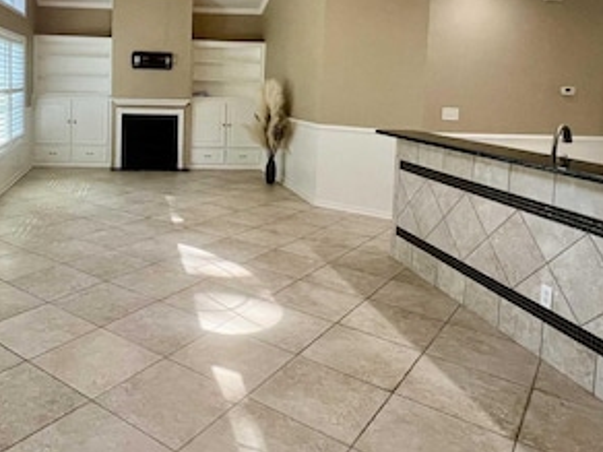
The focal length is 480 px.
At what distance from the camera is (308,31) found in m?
5.93

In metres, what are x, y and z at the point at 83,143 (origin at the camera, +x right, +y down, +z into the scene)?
(-3.51, -1.30, 7.12)

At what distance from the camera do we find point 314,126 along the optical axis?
5962mm

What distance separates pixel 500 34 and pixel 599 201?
137 inches

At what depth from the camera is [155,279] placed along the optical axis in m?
3.48

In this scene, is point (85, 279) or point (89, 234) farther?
point (89, 234)

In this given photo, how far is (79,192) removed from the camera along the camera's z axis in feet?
18.6

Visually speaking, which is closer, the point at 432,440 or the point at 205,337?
the point at 432,440

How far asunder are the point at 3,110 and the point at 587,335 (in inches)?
222

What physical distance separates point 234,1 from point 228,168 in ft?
9.11

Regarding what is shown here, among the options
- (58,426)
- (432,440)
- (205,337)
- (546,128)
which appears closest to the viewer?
(58,426)

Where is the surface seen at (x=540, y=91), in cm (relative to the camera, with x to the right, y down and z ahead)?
(247, -156, 593)

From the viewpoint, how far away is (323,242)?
4723 millimetres

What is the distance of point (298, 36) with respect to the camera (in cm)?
629

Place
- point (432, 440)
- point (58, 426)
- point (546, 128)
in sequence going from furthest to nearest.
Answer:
point (546, 128), point (432, 440), point (58, 426)

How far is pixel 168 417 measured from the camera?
2172mm

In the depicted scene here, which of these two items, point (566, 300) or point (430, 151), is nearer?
point (566, 300)

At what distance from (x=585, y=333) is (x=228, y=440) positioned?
182 centimetres

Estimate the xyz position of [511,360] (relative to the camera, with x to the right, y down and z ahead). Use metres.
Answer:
(1.00, 0.63, 3.12)

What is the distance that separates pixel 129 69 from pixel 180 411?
6.04m

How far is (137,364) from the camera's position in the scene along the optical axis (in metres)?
2.49

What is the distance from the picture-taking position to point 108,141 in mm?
7236

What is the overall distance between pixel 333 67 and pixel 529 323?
3.41 meters
